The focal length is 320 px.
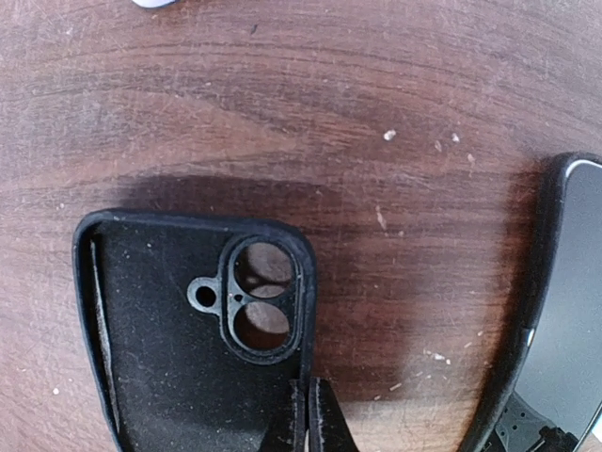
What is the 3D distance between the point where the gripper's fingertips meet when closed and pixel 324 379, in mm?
9

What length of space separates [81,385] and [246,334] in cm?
9.0

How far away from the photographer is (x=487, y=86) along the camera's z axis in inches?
3.39

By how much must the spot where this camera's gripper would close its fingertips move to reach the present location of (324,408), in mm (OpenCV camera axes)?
(3, -6, -18)

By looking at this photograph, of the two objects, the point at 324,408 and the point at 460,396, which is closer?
the point at 324,408

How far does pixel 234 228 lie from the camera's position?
8.9 cm

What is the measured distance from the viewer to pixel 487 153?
0.089m

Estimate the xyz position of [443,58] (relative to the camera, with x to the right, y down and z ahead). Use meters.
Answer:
(0.044, -0.052, 0.086)

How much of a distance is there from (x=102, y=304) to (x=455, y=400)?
13.5cm

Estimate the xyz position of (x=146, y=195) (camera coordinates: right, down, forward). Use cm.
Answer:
(-5.1, -0.9, 9.4)

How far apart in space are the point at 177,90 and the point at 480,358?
0.138 meters

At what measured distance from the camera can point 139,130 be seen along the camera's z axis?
0.091 m

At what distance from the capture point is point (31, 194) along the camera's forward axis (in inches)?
3.75

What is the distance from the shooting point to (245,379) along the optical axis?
0.096m

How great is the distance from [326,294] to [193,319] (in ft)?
0.140

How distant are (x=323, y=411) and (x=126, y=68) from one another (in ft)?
0.402

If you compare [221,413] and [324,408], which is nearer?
[324,408]

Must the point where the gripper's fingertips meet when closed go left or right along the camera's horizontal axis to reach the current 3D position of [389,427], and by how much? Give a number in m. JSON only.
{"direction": "right", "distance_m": 0.030}

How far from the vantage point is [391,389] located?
99mm

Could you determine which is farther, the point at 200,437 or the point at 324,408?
the point at 200,437

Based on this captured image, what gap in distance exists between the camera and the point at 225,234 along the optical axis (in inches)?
3.51

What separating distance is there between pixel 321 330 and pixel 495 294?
2.39 inches

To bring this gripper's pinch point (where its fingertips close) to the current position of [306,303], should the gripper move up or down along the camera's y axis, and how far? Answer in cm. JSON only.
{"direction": "up", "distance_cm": 3.2}

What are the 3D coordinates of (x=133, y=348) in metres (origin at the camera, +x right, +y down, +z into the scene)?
(-0.062, 0.045, 0.097)

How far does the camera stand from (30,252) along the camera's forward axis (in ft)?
0.322
